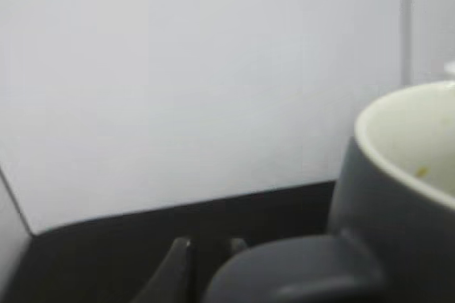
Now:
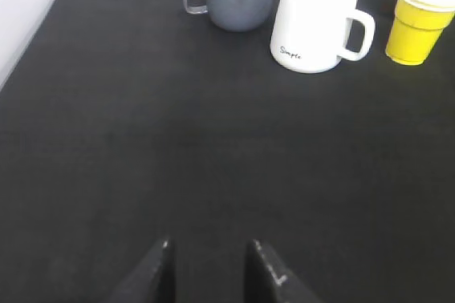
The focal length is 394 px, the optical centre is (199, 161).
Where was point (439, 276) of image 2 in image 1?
out of view
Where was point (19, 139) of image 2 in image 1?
out of view
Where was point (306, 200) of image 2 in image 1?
out of view
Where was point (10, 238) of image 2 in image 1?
out of view
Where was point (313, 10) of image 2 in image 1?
out of view
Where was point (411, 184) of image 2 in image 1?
out of view
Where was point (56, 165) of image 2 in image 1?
out of view
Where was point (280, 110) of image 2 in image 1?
out of view
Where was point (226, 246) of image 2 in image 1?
out of view
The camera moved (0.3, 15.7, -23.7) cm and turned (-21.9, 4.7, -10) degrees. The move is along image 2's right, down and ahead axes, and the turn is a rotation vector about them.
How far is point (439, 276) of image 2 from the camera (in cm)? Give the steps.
In image 1: out of view, so can't triangulate
Depth ≈ 30.2 cm
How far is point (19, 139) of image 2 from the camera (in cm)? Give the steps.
In image 1: out of view, so can't triangulate
Depth ≈ 39.1 cm
